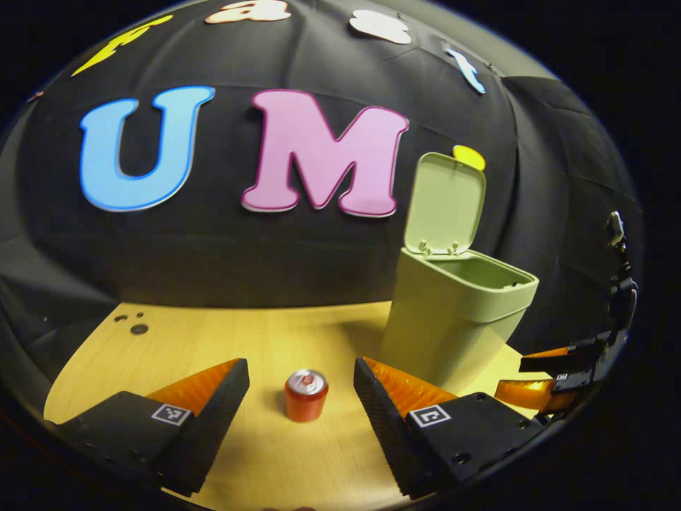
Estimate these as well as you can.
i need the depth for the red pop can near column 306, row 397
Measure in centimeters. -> That's 23.5 cm.
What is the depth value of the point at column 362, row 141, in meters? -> The point at column 362, row 141 sits about 0.448 m away.
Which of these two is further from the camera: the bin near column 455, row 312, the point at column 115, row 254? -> It's the point at column 115, row 254.
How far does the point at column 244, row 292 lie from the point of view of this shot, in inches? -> Roughly 20.5 in.
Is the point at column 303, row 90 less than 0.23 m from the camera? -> No.
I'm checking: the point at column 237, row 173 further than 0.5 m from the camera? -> No.
